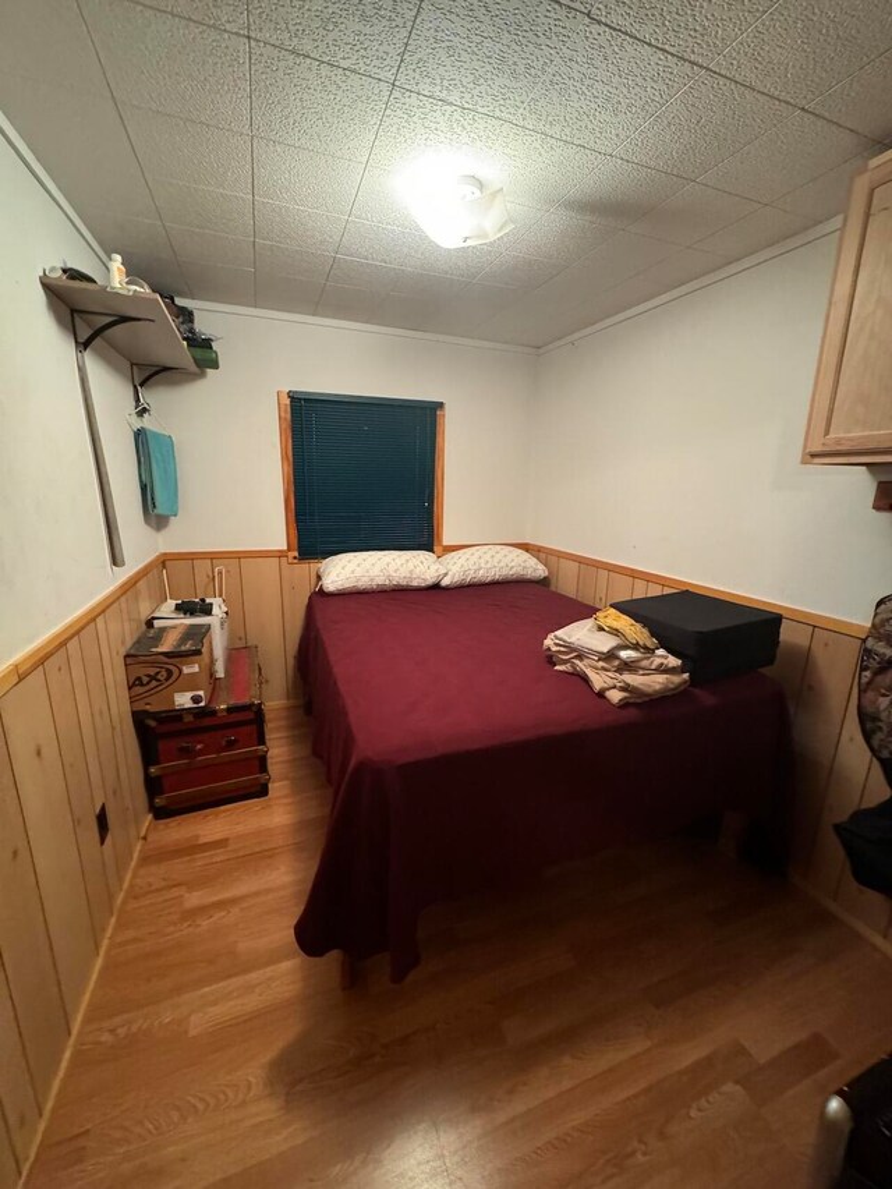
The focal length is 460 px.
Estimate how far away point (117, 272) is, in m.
1.414
